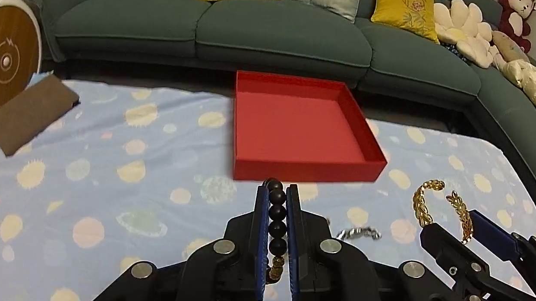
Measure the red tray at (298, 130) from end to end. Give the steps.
True span ≈ 25.2 cm
Opposite edges: (234, 125), (370, 130)
Apparent span = √((370 − 234)² + (130 − 125)²) = 136 px
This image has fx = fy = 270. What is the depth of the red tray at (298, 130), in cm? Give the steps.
Depth = focal length × true span / apparent span = 270 × 25.2 / 136 = 50.0 cm
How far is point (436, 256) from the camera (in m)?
0.12
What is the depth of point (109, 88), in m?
0.48
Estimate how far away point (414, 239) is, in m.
0.35
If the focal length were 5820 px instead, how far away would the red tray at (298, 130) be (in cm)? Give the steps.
Depth = focal length × true span / apparent span = 5820 × 25.2 / 136 = 1078.4 cm
